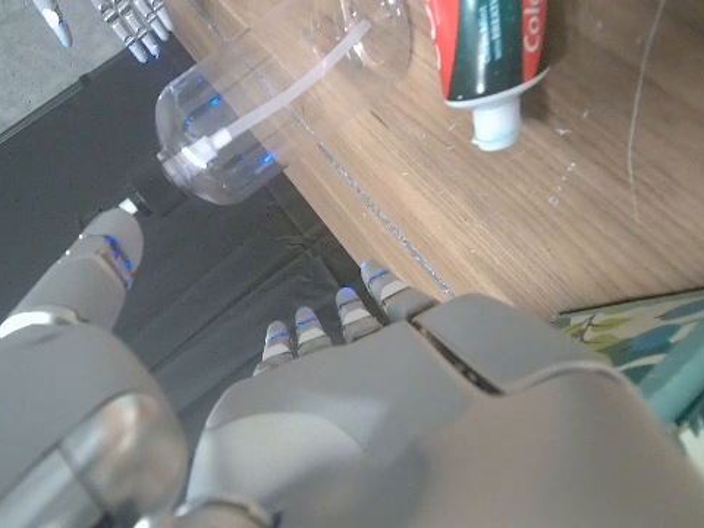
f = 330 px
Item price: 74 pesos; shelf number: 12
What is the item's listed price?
74 pesos
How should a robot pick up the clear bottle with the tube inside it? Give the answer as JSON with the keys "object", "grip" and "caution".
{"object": "clear pump bottle", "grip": "wrap the fingers gently around the body", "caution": "avoid squeezing hard or pressing the pump"}
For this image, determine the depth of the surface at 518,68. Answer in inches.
4.9 inches, roughly.
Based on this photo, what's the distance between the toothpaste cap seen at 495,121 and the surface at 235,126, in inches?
The distance is about 4.7 inches.
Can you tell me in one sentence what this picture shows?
A grey robotic hand is near a clear bottle with a tube inside it, with a red and green Colgate-style toothpaste tube on a wood-grain surface and a dark sheet alongside.
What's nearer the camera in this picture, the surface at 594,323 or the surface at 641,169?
The surface at 641,169 is the nearer one.
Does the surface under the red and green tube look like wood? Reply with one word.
Yes
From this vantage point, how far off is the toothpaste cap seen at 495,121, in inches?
Around 5.6 inches.
